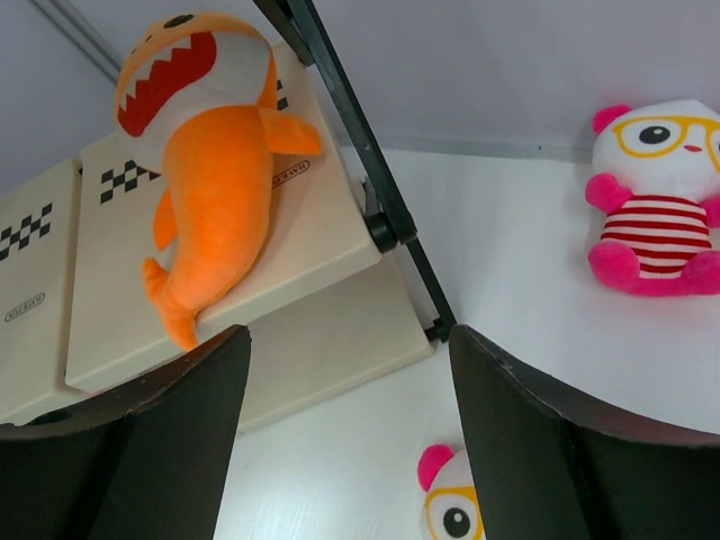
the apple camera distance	no apple in view
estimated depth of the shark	250 millimetres
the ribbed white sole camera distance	no ribbed white sole visible
